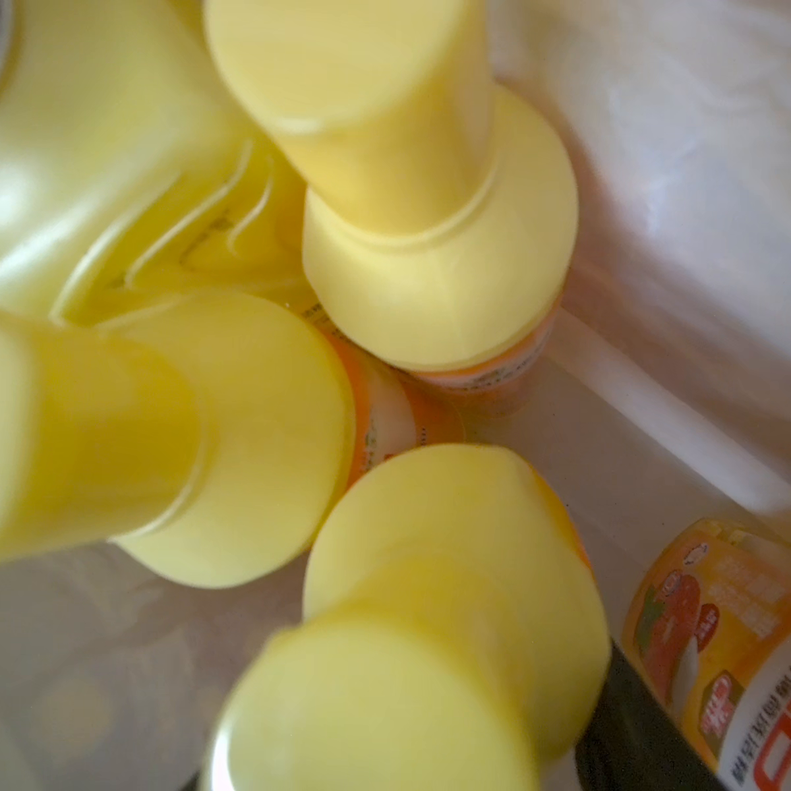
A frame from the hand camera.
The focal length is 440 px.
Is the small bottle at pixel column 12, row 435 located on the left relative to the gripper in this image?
Yes
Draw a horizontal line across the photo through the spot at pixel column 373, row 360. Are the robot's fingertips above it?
No
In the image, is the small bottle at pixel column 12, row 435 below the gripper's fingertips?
No
